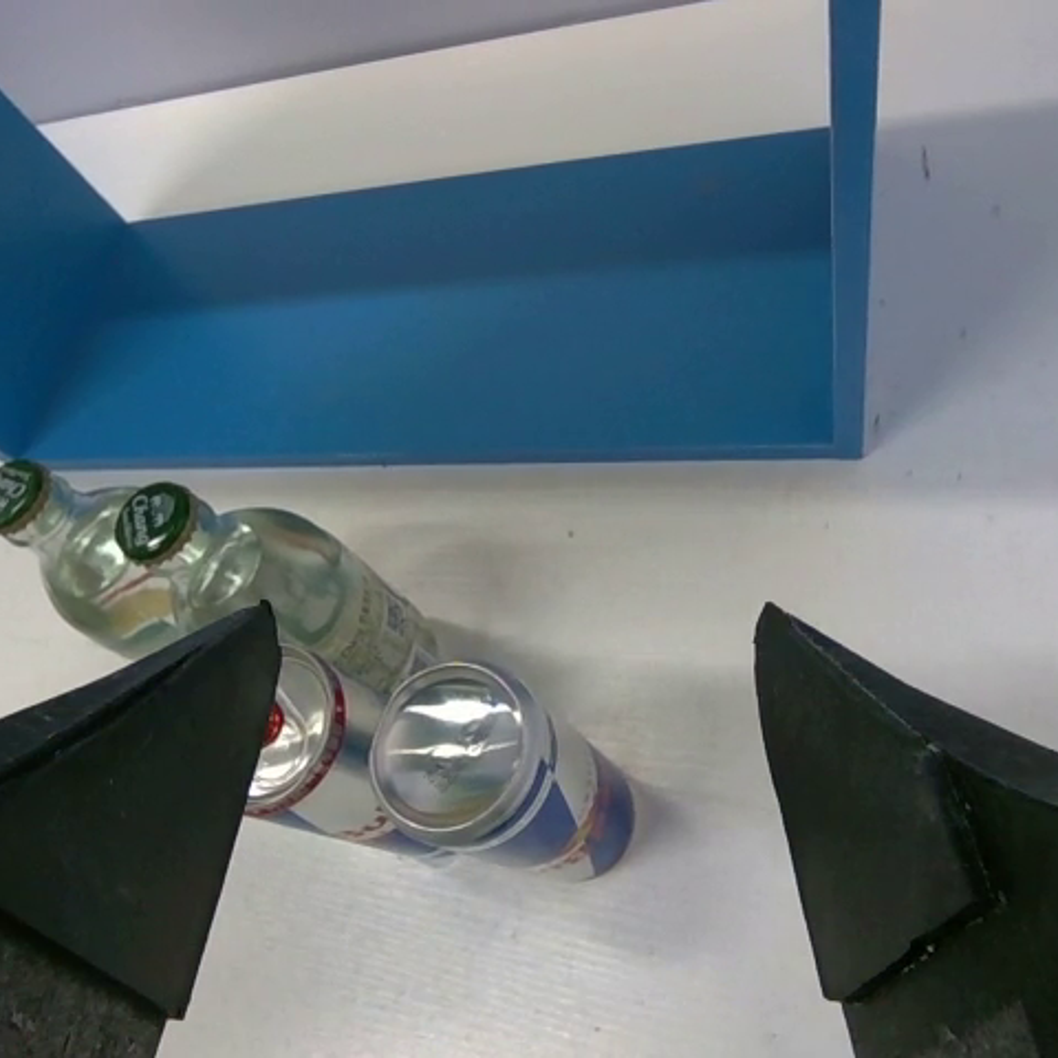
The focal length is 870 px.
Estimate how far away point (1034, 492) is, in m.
0.355
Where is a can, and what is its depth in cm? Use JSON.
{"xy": [488, 776], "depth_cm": 23.1}
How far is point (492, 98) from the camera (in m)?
0.572
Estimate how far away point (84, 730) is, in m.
0.092
